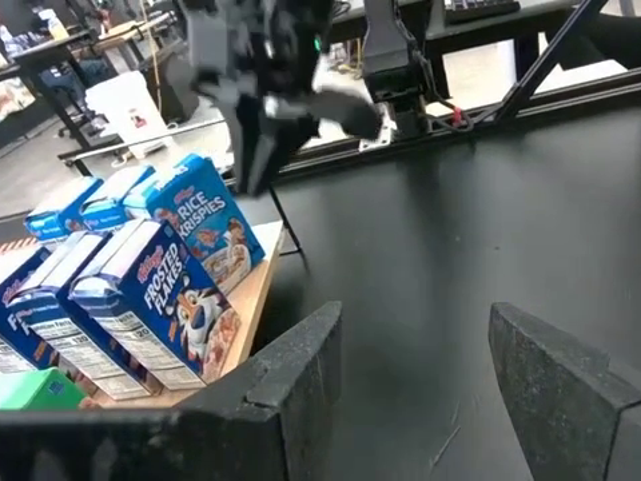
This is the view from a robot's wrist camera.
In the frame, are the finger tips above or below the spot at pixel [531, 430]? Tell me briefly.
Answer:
In the frame, the finger tips are above the spot at pixel [531, 430].
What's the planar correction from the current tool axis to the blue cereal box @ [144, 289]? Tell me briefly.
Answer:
Shift 16.6 cm to the left and 7.0 cm down.
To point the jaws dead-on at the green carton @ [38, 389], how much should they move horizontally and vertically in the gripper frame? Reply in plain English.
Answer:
17.7 cm to the left and 8.3 cm down in the gripper's frame.
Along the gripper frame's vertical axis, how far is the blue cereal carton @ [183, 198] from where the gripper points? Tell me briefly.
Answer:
You'd move 3.6 cm down.
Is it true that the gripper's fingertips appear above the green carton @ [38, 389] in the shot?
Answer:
Yes.
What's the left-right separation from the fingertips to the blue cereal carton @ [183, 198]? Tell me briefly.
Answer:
Looks like 18.3 cm to the left.
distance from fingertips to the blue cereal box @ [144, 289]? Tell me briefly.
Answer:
The blue cereal box @ [144, 289] is 24.2 cm away.
